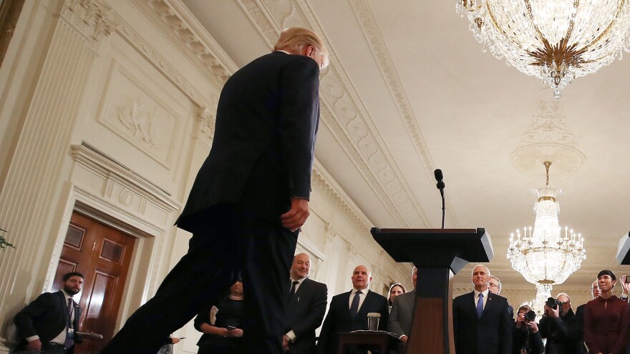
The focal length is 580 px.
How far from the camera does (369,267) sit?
1416 cm

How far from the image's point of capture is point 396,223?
13695 millimetres

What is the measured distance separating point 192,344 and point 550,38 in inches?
210

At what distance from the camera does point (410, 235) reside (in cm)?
282

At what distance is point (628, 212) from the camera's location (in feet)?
39.4

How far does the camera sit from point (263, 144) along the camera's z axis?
201cm

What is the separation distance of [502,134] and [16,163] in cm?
731

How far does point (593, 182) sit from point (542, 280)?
2.50m

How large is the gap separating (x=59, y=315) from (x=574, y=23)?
196 inches

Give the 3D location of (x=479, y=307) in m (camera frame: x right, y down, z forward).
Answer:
(1.42, 1.13, 4.98)

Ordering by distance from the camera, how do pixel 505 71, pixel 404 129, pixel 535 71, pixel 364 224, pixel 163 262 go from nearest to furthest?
pixel 535 71 < pixel 163 262 < pixel 505 71 < pixel 404 129 < pixel 364 224

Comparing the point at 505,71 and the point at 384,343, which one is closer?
the point at 384,343

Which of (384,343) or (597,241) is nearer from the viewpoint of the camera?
(384,343)

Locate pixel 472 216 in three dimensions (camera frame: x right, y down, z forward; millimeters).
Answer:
(3551, 890, 13047)

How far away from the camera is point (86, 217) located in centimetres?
567

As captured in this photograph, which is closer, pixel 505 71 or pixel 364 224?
pixel 505 71

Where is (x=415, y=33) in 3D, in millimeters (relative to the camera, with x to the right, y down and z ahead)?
(1269, -1806, 7281)

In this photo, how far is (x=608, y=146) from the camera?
942 centimetres

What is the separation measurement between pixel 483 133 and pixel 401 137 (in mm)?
1332

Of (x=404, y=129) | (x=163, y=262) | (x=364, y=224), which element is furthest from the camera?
(x=364, y=224)

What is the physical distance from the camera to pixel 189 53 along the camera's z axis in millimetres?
7012

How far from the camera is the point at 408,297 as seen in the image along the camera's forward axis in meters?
5.48

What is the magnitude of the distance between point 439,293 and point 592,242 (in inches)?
517
